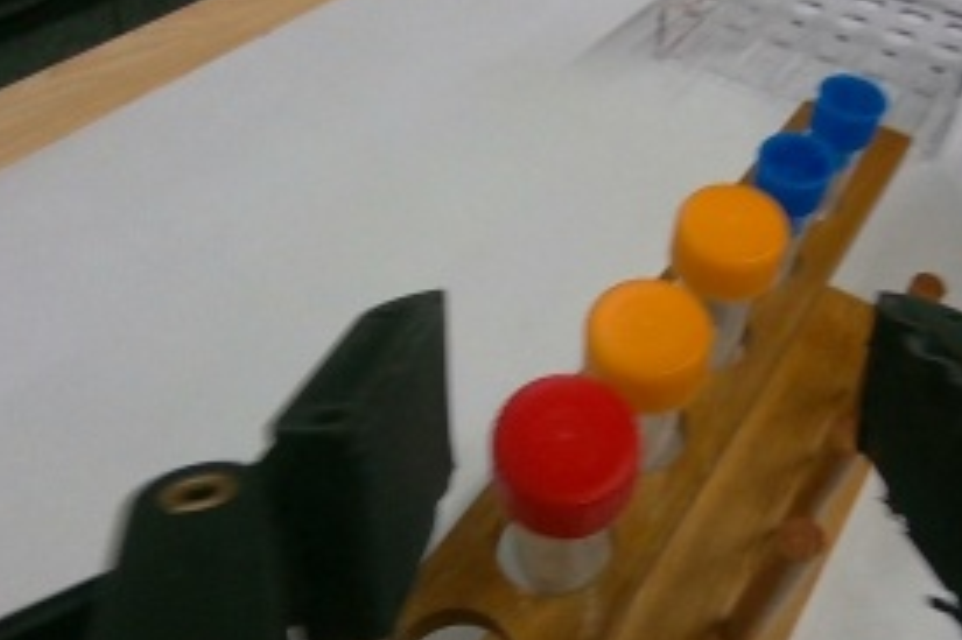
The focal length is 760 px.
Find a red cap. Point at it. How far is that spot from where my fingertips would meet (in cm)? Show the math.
Where the fingertips would meet: at (652, 373), depth ~ 11.4 cm
Red cap: at (564, 424), depth ~ 10.4 cm
Forward = object depth - fingertip depth = 10.4 - 11.4 = -1.0 cm
Right of the fingertips ~ -1.3 cm
Down from the fingertips ~ 0.6 cm
Total distance = sqrt(forward**2 + right**2 + down**2) = sqrt((-1.0)**2 + (-1.3)**2 + 0.6**2) = 1.7 cm
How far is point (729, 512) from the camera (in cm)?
22.3
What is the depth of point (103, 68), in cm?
42.2
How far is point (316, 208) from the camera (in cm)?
32.5
